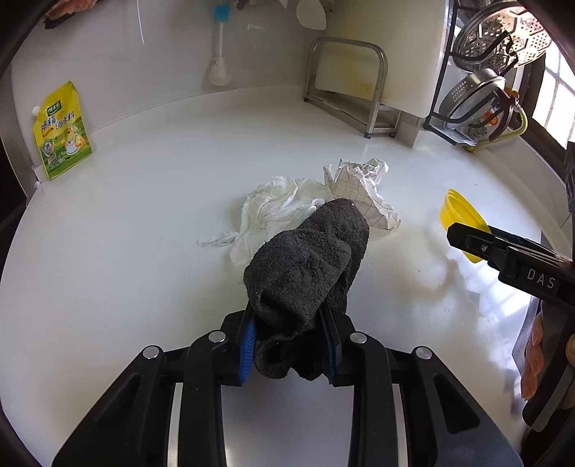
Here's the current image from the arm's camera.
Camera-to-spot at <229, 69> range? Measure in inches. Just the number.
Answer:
13.1
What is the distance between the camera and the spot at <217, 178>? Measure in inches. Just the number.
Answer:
9.0
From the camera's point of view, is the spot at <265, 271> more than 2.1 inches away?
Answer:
yes
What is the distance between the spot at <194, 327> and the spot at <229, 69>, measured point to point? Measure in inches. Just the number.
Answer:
17.8
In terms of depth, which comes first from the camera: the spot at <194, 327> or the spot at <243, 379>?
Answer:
spot at <243, 379>
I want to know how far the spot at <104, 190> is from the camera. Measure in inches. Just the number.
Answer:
8.4
